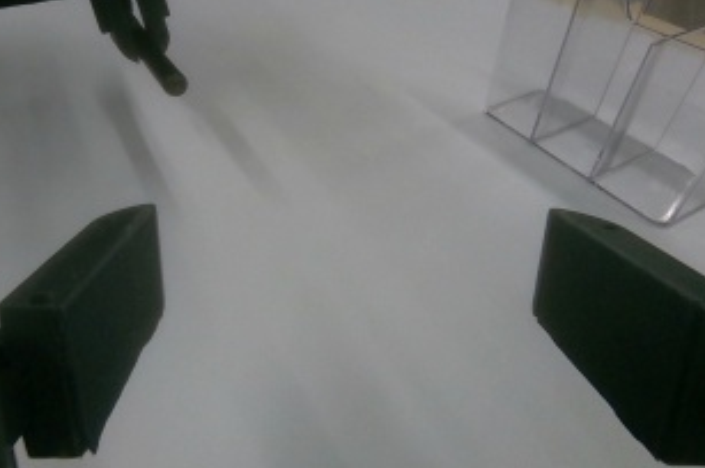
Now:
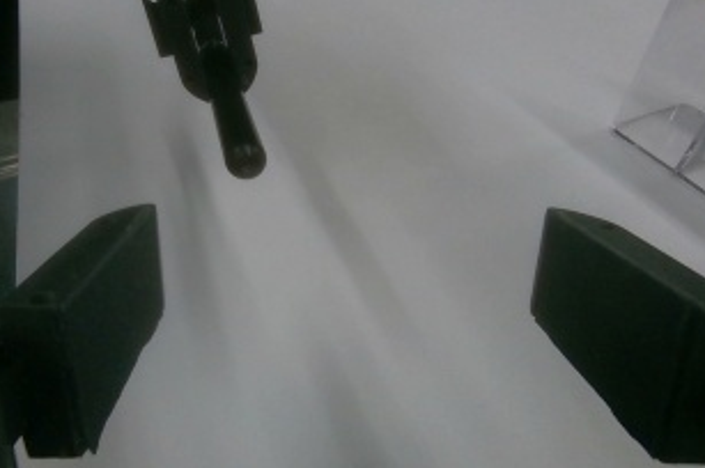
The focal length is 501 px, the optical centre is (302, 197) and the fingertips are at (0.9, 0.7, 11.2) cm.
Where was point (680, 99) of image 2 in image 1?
[536, 85]
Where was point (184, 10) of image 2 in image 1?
[119, 1]
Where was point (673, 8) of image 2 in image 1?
[516, 5]
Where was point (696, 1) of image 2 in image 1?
out of view
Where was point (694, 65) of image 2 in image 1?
[542, 54]
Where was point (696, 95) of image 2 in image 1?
[541, 77]
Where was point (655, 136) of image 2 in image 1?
[520, 116]
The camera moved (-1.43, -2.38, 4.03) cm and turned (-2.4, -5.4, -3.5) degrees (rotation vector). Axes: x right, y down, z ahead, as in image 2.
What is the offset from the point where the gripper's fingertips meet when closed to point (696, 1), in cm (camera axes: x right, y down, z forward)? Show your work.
Same point in image 1: out of view, so can't triangulate
Depth by eye ≈ 21.0 cm
Right of the camera ≈ 16.7 cm
Down from the camera ≈ -8.3 cm
Offset = (right, down, depth) − fingertips = (16.7, -8.3, 21.0) − (0.9, 0.7, 11.2) = (15.8, -9.0, 9.8) cm
Between the fingers? no
